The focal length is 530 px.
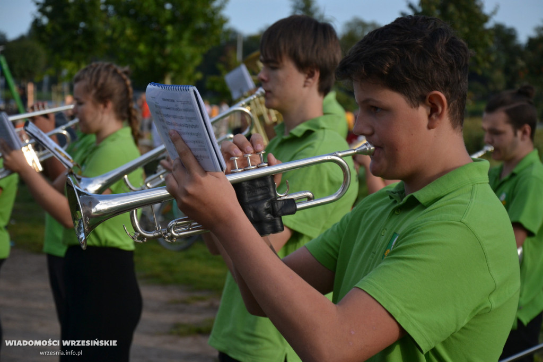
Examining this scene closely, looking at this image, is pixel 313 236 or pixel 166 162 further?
pixel 166 162

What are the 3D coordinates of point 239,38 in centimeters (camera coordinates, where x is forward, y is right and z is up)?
(4147, -247, 1114)

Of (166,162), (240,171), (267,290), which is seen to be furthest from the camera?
(166,162)

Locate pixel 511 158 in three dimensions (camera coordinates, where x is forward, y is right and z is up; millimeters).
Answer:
(3545, 1605, 147)

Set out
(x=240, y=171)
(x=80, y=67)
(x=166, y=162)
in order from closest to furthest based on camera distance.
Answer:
(x=240, y=171) → (x=166, y=162) → (x=80, y=67)

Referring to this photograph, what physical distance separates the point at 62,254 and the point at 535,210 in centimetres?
302

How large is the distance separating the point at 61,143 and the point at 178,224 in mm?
3126

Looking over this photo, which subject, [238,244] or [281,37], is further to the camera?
[281,37]

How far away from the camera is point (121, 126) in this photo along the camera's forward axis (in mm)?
3580

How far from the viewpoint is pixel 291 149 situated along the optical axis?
2.57 m

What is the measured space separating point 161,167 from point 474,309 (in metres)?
2.20

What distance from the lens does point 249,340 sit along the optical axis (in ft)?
7.49

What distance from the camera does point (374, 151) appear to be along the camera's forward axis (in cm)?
151

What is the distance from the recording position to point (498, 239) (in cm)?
132

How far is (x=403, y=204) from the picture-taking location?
60.7 inches

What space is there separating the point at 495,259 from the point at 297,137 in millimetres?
1435

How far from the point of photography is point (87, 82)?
346 cm

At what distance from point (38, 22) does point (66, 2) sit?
904 mm

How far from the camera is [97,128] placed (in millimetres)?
3475

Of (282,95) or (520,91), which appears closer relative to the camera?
(282,95)

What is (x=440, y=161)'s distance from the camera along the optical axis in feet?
4.82

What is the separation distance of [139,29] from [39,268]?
7.53 m

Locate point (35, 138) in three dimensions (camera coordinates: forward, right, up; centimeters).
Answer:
(308, -137, 25)
